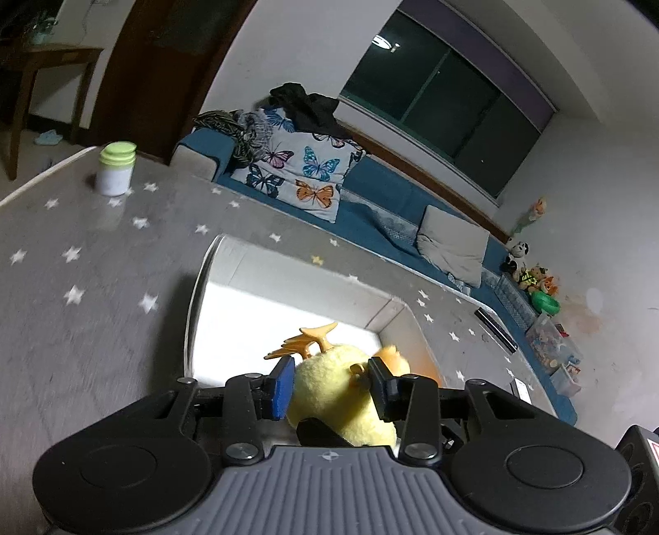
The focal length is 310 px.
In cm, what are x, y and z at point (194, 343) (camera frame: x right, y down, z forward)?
(-10.0, 3.9, 20.4)

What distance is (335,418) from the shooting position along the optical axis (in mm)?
143

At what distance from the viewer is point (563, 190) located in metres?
2.078

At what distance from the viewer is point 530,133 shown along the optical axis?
2405mm

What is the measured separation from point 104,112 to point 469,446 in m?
2.574

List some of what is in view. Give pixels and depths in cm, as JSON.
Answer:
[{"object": "butterfly-print pillow", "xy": [301, 173], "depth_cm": 153.7}, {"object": "white box", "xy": [264, 305], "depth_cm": 37.5}, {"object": "blue sofa", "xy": [383, 194], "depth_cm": 194.3}, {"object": "green lid", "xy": [120, 148], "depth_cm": 34.6}, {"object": "worktop", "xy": [82, 288], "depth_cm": 24.5}]

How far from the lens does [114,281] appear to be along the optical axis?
0.279 meters

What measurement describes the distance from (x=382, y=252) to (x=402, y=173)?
84.7 cm

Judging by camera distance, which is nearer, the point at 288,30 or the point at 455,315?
the point at 455,315

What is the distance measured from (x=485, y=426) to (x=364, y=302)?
0.354 metres

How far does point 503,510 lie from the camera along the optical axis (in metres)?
0.038

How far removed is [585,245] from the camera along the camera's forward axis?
1794 millimetres

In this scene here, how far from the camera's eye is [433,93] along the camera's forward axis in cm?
222.2

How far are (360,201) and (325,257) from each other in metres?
1.457

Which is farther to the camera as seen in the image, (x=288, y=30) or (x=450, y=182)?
(x=450, y=182)

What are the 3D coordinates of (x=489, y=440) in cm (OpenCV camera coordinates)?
(3.7, 3.6, 5.9)

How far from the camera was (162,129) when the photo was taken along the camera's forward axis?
1732 millimetres

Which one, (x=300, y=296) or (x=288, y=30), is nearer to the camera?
(x=300, y=296)
